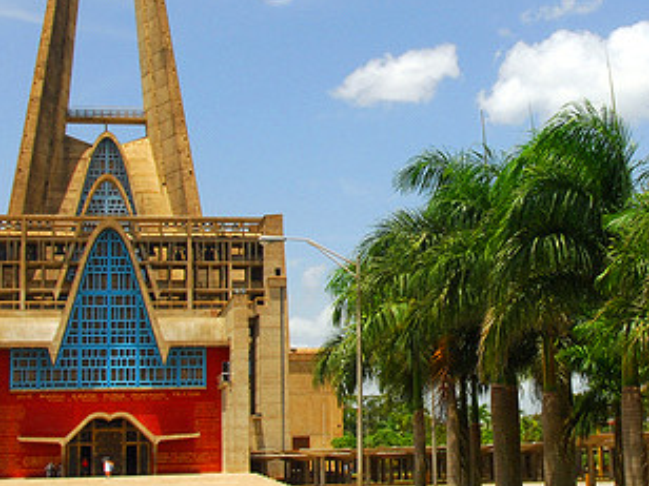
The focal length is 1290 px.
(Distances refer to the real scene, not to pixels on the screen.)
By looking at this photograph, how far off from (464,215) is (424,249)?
2579mm

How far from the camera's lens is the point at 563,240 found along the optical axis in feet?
85.4

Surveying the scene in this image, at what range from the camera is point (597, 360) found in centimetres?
3564

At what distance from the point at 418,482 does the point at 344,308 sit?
6792mm

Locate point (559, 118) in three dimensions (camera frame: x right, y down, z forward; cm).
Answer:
(482, -256, 2624)

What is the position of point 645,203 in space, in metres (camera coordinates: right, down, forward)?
(5.51, -0.69, 21.78)

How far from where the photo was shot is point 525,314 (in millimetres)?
27334

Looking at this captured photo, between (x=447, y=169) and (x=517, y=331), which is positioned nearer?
(x=517, y=331)

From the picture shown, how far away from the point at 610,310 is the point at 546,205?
9.20ft

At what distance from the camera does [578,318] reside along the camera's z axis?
2965cm

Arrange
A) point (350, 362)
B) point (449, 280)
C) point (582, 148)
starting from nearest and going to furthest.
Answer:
point (582, 148)
point (449, 280)
point (350, 362)

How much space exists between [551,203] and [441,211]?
887 cm

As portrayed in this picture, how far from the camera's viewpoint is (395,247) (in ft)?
123

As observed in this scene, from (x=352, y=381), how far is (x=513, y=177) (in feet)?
69.0

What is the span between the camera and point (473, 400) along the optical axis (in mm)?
40338

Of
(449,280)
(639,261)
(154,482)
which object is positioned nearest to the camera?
(639,261)

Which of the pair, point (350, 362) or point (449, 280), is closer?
point (449, 280)

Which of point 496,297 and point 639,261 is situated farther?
point 496,297

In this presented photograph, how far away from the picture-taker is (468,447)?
135ft

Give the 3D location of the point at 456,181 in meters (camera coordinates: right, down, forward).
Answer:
(3.44, -1.60, 33.66)

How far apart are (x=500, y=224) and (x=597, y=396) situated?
613 inches

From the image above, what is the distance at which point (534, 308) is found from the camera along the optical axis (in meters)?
27.2

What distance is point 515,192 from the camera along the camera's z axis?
85.6ft
